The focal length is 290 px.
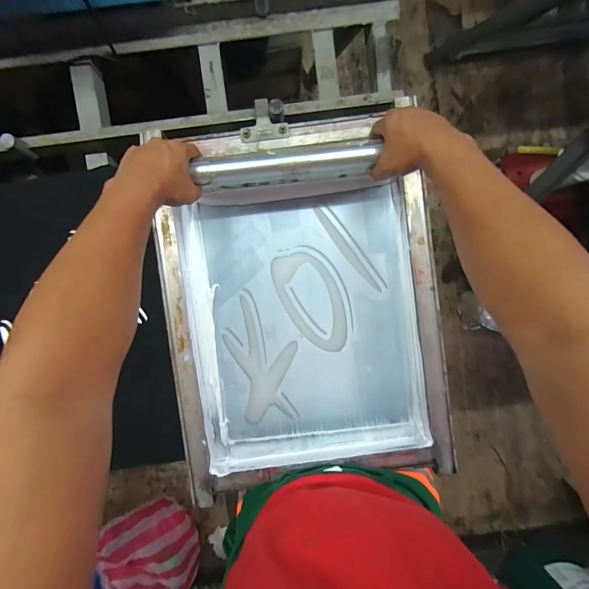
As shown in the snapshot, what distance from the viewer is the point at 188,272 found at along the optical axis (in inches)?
20.97

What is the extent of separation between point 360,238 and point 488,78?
4.449 ft

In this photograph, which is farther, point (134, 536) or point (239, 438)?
point (134, 536)

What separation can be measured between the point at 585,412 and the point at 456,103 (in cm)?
151.1

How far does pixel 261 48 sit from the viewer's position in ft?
2.875

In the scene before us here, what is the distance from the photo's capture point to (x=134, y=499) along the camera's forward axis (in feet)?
4.591

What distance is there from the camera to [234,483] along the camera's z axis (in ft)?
1.724

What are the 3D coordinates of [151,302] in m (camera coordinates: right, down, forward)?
(-0.270, 0.016, 0.543)

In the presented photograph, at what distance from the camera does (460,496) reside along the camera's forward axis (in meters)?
1.475

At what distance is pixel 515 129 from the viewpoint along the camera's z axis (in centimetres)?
126.0

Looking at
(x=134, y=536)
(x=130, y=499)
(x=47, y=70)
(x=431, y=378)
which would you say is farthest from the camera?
(x=130, y=499)

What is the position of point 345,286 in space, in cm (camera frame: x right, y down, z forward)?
(9.4, -1.5, 53.4)

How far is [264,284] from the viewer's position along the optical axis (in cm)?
53.4

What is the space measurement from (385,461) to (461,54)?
170.7cm

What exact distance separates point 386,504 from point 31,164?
823mm

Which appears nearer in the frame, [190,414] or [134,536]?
[190,414]

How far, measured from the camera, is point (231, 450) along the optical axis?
0.551m

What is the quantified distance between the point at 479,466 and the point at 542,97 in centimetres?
177.2

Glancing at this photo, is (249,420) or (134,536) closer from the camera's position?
(249,420)

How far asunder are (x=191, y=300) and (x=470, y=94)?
1.573m

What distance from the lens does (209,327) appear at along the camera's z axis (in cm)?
53.7

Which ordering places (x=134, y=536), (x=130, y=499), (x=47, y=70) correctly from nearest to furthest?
(x=47, y=70), (x=134, y=536), (x=130, y=499)

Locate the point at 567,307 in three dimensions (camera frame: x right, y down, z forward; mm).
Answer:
(214, 10, 225)
